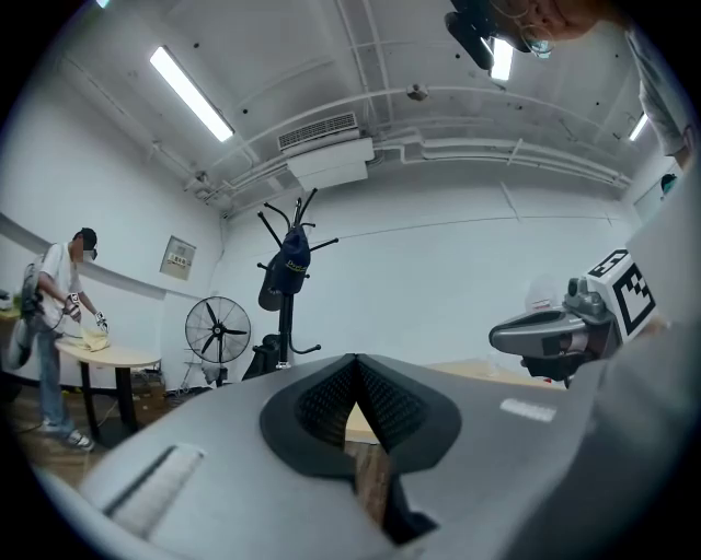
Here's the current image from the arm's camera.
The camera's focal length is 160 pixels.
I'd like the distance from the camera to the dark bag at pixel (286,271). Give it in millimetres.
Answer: 577 mm
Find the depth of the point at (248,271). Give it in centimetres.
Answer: 210.0 cm
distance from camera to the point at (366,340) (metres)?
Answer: 1.475 m
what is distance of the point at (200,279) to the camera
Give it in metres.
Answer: 2.027 m
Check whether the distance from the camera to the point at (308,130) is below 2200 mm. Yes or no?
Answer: yes
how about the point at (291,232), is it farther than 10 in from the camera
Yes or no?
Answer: yes
